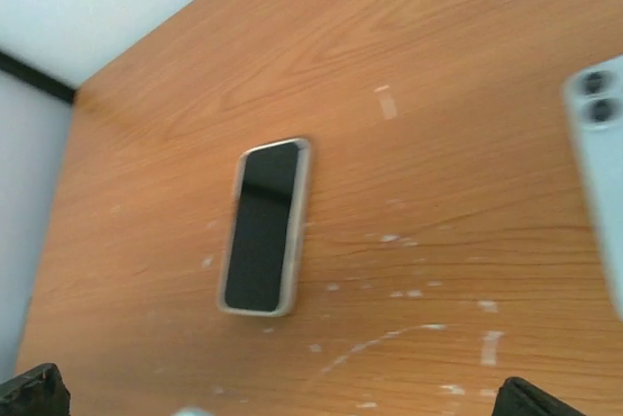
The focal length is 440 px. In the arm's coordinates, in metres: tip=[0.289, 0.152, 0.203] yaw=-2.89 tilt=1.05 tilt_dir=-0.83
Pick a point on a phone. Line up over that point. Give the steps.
Phone: pixel (259, 273)
Going straight down, the gripper lands at: (516, 406)
Offset right in the picture ≈ -0.172 m
Offset up in the picture ≈ 0.106 m
Picture right, in the arm's axes = (cos(yaw), sin(yaw)) = (cos(-2.89), sin(-2.89)) = (-0.969, -0.249)
Picture up, in the arm's axes = (-sin(yaw), cos(yaw)) = (0.249, -0.969)
Move = offset right · picture right + offset up · picture up = -0.172 · (-0.969, -0.249) + 0.106 · (0.249, -0.969) = (0.193, -0.060) m
Target = tip + move = (0.289, 0.152) + (0.193, -0.060) = (0.482, 0.092) m
Length of the move = √(0.193² + (-0.060)²) = 0.202 m
Lined up before moving (within 0.02 m)? 0.202 ≥ 0.02, so no
